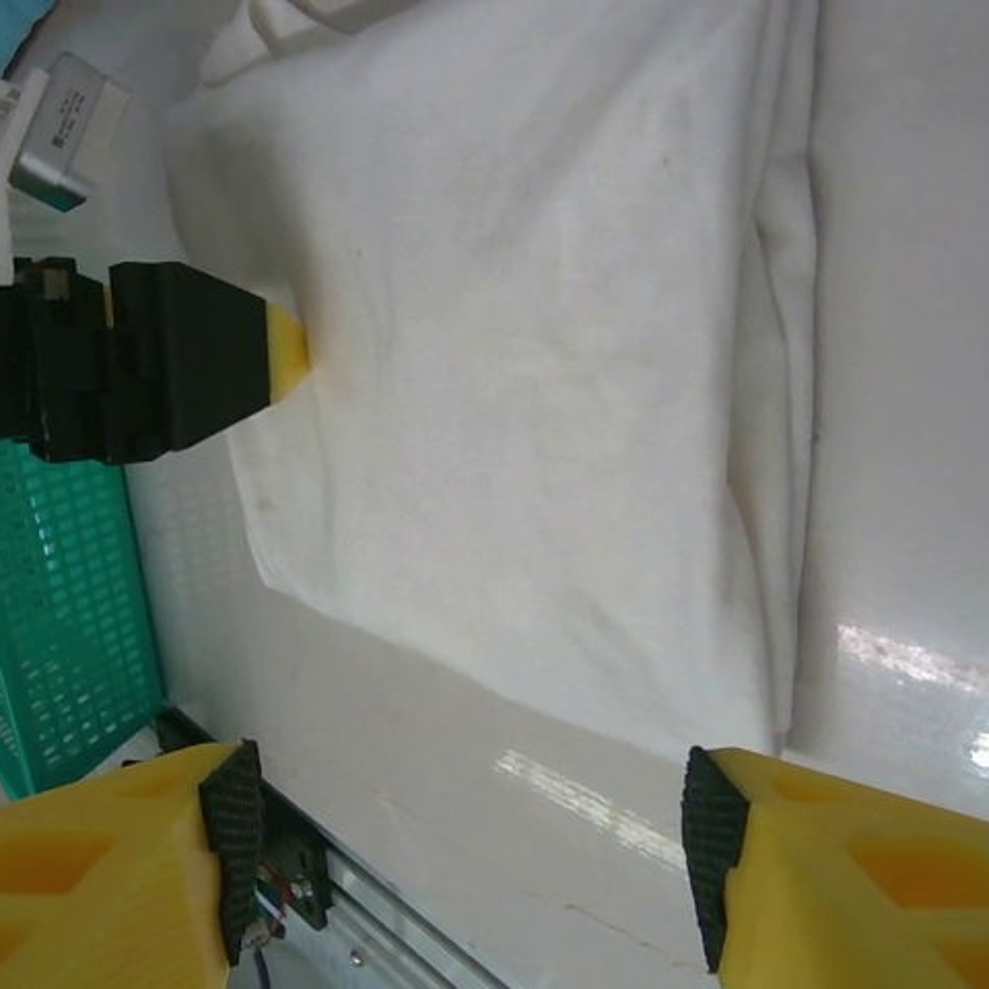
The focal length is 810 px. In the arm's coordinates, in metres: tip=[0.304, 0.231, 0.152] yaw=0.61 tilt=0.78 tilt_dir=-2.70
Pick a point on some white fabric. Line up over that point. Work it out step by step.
White fabric: at (528, 215)
Spot straight below the gripper: (891, 496)
Offset right in the image ~ -0.092 m
Offset up in the image ~ 0.060 m
Image right, in the arm's axes = (cos(yaw), sin(yaw)) = (cos(0.61), sin(0.61)) = (0.820, 0.573)
Image up, in the arm's axes = (-sin(yaw), cos(yaw)) = (-0.573, 0.820)
Move = offset right * image right + offset up * image up = -0.092 * (0.820, 0.573) + 0.060 * (-0.573, 0.820) = (-0.110, -0.004) m
Target = tip + move = (0.304, 0.231) + (-0.110, -0.004) = (0.194, 0.227) m
Length of the move = sqrt((-0.110)**2 + (-0.004)**2) = 0.110 m
Lined up to begin with (within 0.02 m)? 0.110 >= 0.02, so no
